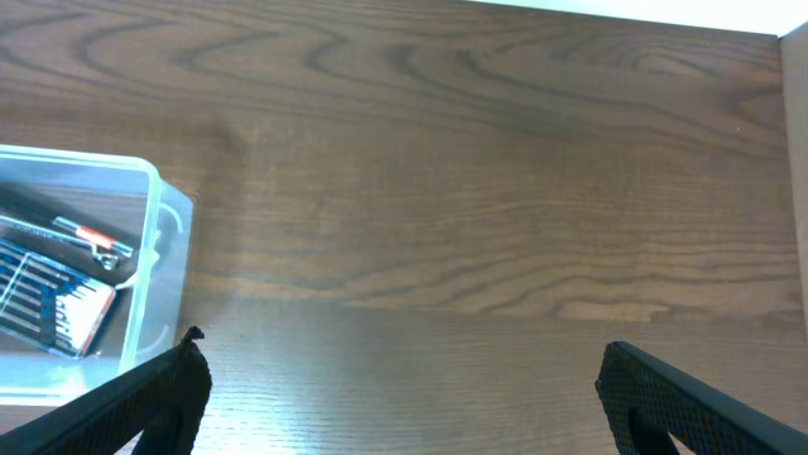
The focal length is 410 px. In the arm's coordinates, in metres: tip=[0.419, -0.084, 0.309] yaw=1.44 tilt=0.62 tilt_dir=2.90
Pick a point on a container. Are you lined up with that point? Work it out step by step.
Container: pixel (107, 190)
Going straight down, the gripper lands at: (375, 322)
Offset right in the picture ~ -0.270 m
Offset up in the picture ~ 0.125 m
Picture right, in the arm's axes = (cos(yaw), sin(yaw)) = (cos(1.44), sin(1.44)) = (0.130, 0.991)
Picture up, in the arm's axes = (-sin(yaw), cos(yaw)) = (-0.991, 0.130)
Move = offset right * picture right + offset up * picture up = -0.270 * (0.130, 0.991) + 0.125 * (-0.991, 0.130) = (-0.159, -0.251) m
Goal = tip + move = (0.419, -0.084) + (-0.159, -0.251) = (0.260, -0.335) m
Length of the move = sqrt((-0.159)**2 + (-0.251)**2) = 0.297 m
Lined up (within 0.02 m)? 0.297 >= 0.02, so no
